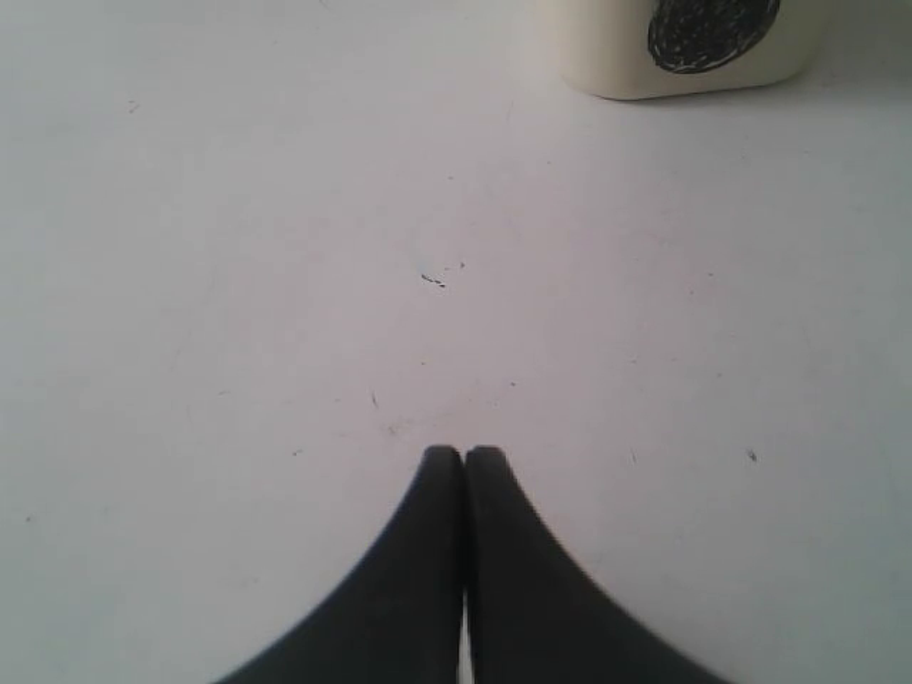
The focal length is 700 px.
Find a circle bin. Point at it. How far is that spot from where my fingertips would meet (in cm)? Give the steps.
Where the fingertips would meet: at (463, 497), depth ≈ 12.0 cm
Circle bin: at (684, 43), depth ≈ 42.0 cm
Forward = object depth − fingertip depth = 42.0 − 12.0 = 30.0 cm
Right of the fingertips ≈ 13.6 cm
Down from the fingertips ≈ -19.0 cm
Total distance = √(forward² + right² + down²) = √(30.0² + 13.6² + (-19.0)²) = 38.0 cm
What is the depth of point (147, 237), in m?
0.386
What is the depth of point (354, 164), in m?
0.423
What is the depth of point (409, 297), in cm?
34.1
